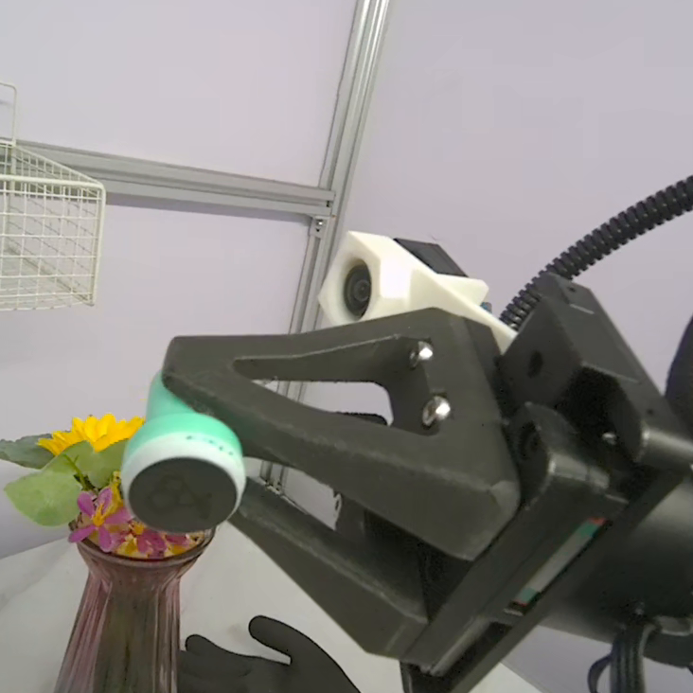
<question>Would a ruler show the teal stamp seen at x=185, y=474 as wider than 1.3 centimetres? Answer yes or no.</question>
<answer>Yes</answer>
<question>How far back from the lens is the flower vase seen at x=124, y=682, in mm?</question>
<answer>Approx. 435 millimetres</answer>
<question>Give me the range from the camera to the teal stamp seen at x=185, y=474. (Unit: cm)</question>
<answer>Approx. 13 centimetres</answer>
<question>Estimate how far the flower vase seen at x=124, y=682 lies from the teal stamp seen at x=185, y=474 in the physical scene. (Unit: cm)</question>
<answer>Approx. 36 centimetres</answer>
